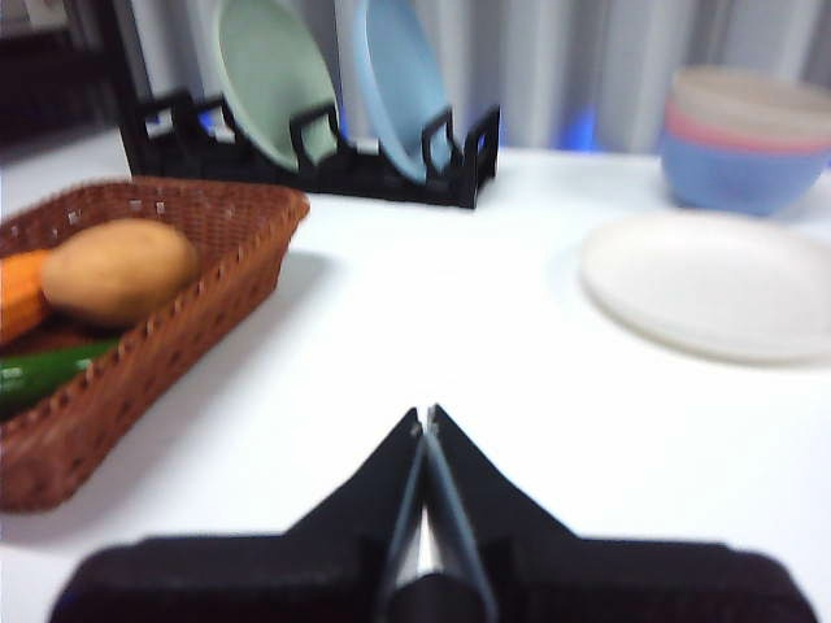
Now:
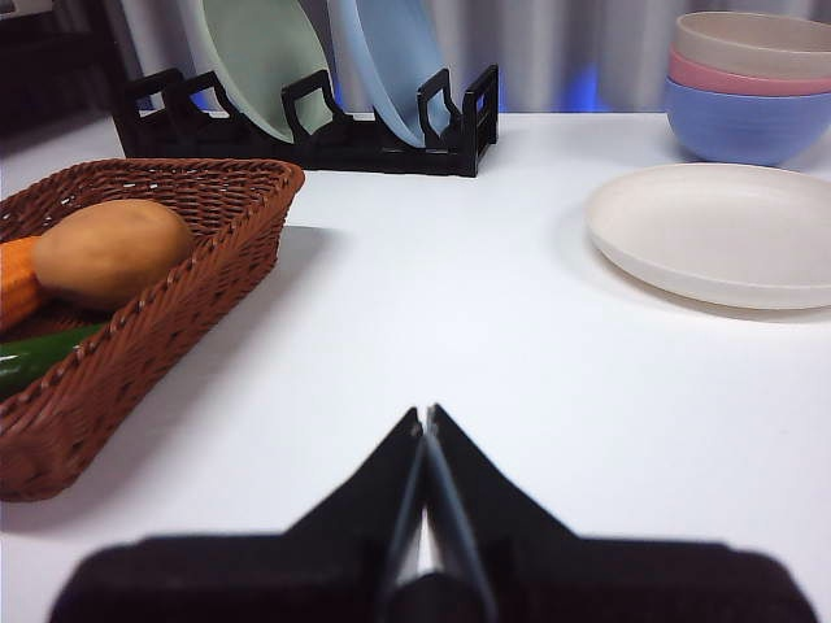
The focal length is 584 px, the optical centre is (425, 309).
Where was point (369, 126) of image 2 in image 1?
[372, 159]
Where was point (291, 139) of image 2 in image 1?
[295, 164]
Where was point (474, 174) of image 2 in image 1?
[473, 206]
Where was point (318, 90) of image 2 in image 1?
[325, 119]
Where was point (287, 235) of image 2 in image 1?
[288, 259]
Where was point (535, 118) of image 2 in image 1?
[534, 155]
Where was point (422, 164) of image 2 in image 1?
[422, 194]
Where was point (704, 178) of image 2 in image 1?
[694, 225]
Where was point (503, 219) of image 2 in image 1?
[499, 255]
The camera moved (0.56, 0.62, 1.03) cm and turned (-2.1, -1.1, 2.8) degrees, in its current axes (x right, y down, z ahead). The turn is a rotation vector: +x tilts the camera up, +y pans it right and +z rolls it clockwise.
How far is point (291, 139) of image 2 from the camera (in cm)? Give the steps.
Same point in image 1: (295, 164)
Lens distortion: small
Corrected for the turn = (295, 164) rotated by (2.1, 1.1, -2.8) degrees = (298, 148)
Shift in y = 148 - 139 = 9 px, too small to triangulate
Depth by eye: about 59.5 cm
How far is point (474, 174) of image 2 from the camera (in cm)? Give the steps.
Same point in image 1: (473, 206)
Lens distortion: small
Corrected for the turn = (473, 206) rotated by (2.1, 1.1, -2.8) degrees = (479, 181)
Shift in y = 181 - 174 = 7 px, too small to triangulate
Depth by eye: about 55.9 cm
